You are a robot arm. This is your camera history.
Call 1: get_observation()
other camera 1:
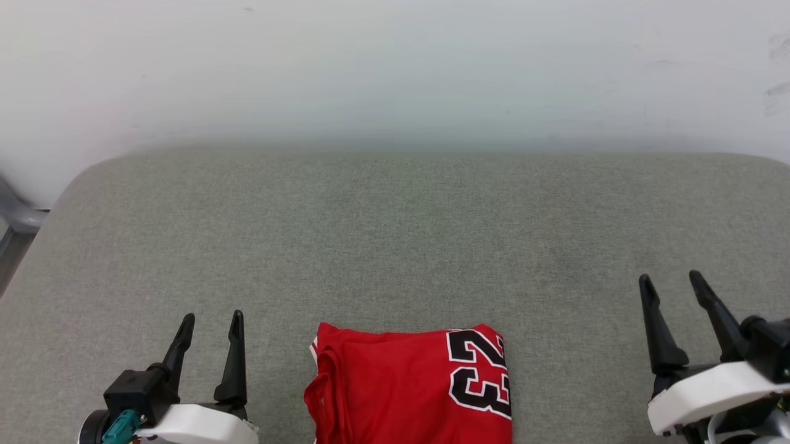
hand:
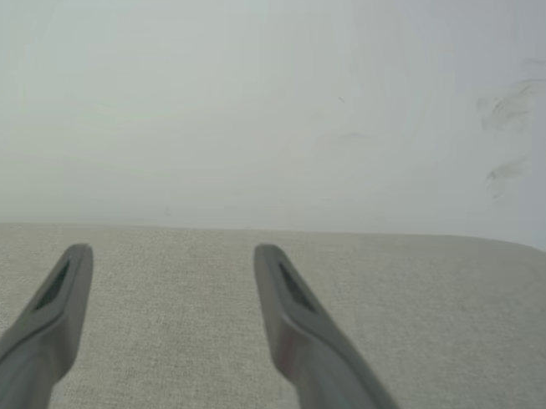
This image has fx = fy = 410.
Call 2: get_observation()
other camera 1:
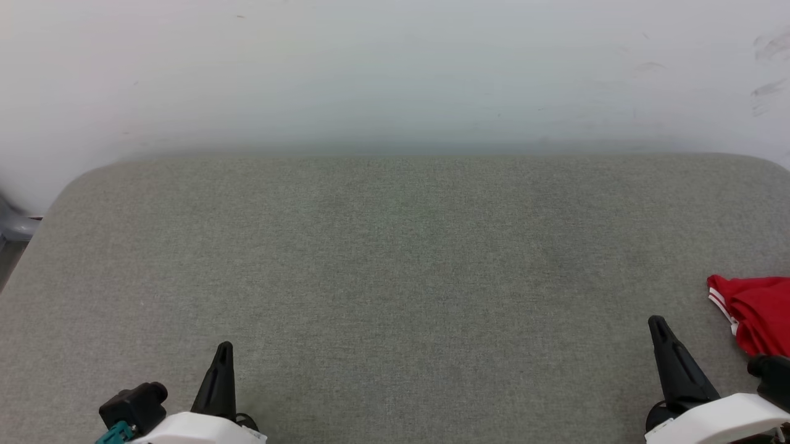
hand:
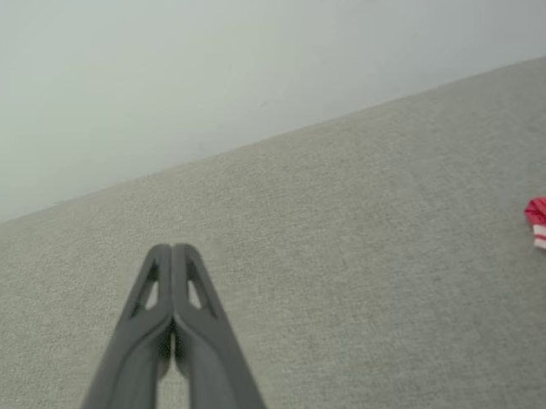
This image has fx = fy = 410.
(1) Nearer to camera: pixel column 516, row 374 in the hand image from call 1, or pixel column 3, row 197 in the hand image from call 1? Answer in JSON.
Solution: {"result": "pixel column 516, row 374 in the hand image from call 1"}
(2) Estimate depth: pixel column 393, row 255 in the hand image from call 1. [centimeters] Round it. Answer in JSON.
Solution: {"result_cm": 46}
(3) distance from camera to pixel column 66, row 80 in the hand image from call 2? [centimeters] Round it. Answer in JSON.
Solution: {"result_cm": 57}
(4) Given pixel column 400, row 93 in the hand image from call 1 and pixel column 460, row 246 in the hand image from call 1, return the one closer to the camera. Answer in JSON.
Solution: {"result": "pixel column 460, row 246 in the hand image from call 1"}
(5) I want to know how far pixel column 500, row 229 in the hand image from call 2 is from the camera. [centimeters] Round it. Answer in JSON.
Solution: {"result_cm": 28}
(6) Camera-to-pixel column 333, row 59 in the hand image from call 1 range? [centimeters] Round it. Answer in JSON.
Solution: {"result_cm": 57}
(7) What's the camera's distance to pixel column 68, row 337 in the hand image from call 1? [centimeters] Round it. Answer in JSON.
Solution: {"result_cm": 8}
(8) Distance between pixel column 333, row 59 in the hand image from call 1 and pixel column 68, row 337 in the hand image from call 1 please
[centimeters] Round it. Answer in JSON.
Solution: {"result_cm": 55}
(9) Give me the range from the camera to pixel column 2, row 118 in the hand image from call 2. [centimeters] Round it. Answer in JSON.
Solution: {"result_cm": 59}
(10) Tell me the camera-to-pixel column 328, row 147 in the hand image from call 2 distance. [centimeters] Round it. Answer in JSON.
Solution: {"result_cm": 42}
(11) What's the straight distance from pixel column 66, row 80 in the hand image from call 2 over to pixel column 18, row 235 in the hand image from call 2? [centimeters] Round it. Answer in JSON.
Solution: {"result_cm": 26}
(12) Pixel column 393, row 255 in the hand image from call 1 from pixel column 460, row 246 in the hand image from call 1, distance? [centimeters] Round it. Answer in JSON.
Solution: {"result_cm": 9}
